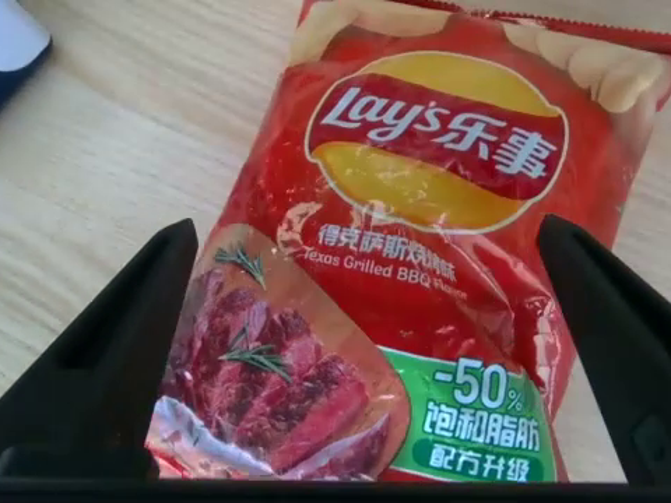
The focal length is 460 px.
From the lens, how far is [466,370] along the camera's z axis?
121 millimetres

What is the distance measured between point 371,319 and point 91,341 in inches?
2.63

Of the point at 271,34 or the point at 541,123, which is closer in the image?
the point at 541,123

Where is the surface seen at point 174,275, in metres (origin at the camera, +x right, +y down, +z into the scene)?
(-0.036, 0.006, 0.104)

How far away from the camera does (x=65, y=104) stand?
22.3 centimetres

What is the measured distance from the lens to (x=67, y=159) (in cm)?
21.5

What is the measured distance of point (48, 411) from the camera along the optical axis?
0.221 feet

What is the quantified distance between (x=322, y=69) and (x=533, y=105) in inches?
2.79

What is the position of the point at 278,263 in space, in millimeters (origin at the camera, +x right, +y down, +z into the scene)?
(-16, 3, 130)

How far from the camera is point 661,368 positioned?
0.075 m

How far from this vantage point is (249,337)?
0.123m

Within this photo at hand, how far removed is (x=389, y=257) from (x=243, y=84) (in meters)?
0.134

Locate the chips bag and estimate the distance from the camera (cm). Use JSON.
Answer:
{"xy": [422, 154], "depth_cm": 13.5}

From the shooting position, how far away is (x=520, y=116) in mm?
144

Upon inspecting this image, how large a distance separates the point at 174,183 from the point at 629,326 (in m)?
0.182

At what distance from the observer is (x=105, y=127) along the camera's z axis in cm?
21.7

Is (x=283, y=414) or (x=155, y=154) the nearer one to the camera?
(x=283, y=414)
